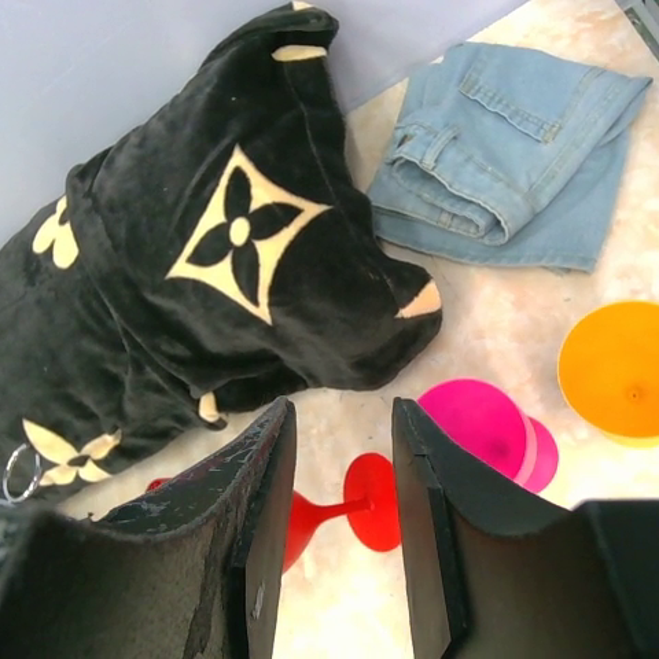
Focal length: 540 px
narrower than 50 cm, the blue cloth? yes
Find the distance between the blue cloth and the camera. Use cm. 54.3 cm
